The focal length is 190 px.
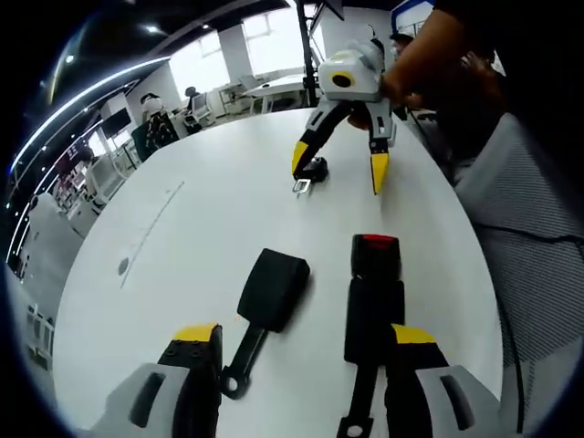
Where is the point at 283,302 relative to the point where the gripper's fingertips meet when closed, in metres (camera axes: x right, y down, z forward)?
(-0.018, 0.003, 0.047)

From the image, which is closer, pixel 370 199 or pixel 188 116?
pixel 370 199

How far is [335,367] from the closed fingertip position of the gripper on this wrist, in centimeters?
6.9

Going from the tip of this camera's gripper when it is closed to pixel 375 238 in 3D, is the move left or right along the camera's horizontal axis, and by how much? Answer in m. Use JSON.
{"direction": "right", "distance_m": 0.070}

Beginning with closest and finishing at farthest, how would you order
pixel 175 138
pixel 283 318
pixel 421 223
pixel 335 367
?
pixel 335 367 → pixel 283 318 → pixel 421 223 → pixel 175 138

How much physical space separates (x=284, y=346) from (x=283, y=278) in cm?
6.5

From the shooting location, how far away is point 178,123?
270.9cm

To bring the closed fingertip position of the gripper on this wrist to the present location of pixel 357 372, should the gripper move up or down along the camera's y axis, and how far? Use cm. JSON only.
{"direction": "down", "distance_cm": 5.5}

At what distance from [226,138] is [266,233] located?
455mm

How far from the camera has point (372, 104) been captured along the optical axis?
7.82 inches

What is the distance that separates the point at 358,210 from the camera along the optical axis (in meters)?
0.245

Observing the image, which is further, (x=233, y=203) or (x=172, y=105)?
(x=172, y=105)

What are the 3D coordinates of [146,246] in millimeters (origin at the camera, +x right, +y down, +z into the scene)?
(-274, 25, 265)

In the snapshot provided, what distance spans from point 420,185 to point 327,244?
0.188m

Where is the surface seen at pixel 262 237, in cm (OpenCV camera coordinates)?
(-4.7, 0.6, 23.9)

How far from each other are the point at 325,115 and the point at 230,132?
471 mm

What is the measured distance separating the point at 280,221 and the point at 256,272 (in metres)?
0.093

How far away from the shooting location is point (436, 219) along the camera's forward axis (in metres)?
0.216

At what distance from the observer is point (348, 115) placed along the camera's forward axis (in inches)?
9.47

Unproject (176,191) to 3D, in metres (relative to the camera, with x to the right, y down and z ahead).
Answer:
(-0.277, -0.093, 0.364)

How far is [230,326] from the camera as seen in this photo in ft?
0.569

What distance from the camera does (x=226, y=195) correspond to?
30.9cm

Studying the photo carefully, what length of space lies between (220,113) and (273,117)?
4101 millimetres

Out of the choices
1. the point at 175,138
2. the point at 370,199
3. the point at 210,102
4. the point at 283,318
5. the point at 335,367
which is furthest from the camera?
the point at 210,102

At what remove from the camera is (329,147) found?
0.365 meters

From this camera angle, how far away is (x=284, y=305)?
0.163m

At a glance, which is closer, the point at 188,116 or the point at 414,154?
the point at 414,154
